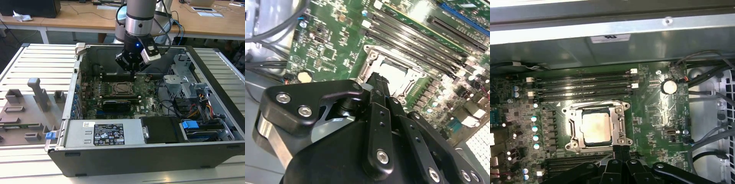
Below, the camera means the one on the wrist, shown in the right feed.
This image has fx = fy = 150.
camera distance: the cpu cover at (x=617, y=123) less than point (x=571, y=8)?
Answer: No
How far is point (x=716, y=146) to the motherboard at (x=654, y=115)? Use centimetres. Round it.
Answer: 12 centimetres
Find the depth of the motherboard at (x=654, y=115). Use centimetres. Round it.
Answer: 23 centimetres
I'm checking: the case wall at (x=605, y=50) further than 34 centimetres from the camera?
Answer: No
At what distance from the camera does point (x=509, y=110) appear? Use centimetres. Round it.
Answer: 23 centimetres
